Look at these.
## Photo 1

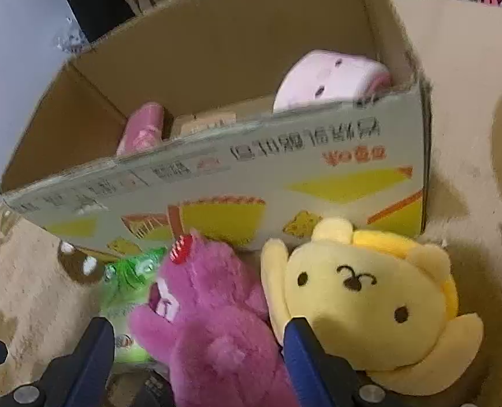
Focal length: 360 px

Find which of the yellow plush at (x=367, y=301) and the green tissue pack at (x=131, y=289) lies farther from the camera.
green tissue pack
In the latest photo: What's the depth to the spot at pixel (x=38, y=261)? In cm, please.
31.8
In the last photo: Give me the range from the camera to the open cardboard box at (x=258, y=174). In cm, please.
14.9
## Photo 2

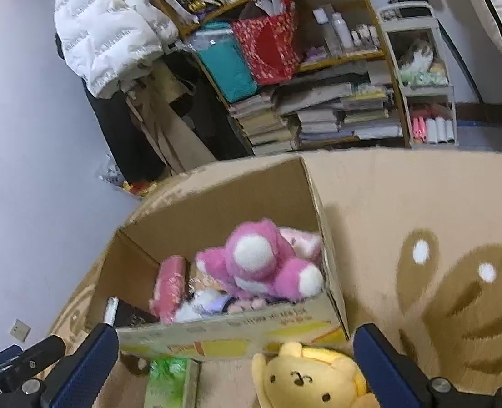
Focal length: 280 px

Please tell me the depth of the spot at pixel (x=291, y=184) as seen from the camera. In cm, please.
27.9
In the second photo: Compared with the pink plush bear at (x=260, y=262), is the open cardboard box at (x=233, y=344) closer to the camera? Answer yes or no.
no
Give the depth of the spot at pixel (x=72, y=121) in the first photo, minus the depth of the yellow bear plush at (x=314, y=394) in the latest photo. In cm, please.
9.5
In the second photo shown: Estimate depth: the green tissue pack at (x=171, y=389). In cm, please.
22.9
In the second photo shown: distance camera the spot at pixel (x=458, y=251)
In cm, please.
23.2
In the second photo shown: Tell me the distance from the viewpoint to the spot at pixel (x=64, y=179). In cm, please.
112.8
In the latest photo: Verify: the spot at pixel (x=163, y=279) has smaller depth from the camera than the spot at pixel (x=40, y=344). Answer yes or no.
no
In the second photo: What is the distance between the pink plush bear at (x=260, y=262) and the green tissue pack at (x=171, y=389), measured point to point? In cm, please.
18.9
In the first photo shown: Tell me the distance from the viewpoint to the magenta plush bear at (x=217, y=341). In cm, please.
14.5
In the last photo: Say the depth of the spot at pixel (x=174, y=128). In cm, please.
118.0
